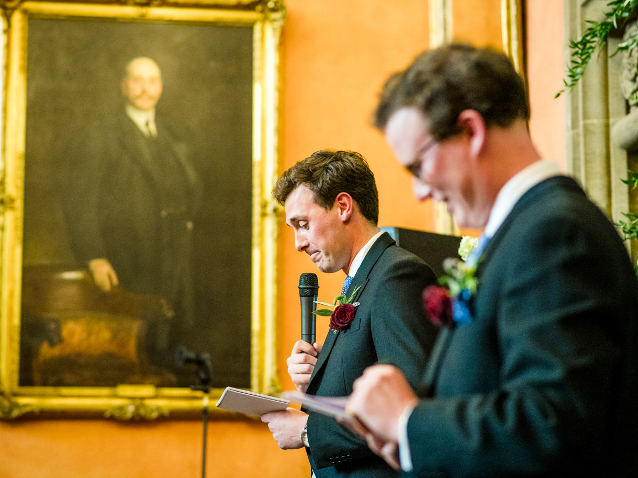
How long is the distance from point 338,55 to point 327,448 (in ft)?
12.1

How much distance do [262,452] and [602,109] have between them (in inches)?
118

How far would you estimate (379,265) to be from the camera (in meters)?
2.35

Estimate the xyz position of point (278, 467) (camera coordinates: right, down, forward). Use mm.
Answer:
(-269, 1526, 4955)

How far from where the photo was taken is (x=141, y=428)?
4.94 m

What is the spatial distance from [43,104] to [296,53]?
179 centimetres

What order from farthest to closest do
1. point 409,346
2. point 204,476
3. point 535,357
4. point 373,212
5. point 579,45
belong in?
point 204,476, point 579,45, point 373,212, point 409,346, point 535,357

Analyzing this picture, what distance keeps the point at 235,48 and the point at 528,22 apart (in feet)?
6.57

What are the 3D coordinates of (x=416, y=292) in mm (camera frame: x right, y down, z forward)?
(286, 158, 2192)

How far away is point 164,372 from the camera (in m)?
4.97

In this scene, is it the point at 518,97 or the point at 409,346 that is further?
the point at 409,346

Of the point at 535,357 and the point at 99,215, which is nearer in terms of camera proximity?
the point at 535,357

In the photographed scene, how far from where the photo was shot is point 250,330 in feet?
16.6

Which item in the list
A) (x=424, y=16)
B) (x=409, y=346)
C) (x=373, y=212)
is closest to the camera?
(x=409, y=346)

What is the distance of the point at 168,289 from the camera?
5047 mm

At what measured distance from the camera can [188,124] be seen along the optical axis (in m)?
5.20

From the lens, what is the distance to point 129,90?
17.1 feet

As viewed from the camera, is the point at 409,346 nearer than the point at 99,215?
Yes

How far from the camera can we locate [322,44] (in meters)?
5.34

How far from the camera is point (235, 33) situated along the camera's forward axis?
208 inches

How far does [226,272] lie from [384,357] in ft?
10.2

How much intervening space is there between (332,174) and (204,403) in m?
2.67

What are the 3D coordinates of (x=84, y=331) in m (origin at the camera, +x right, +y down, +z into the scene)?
(-1.56, 0.62, 4.95)
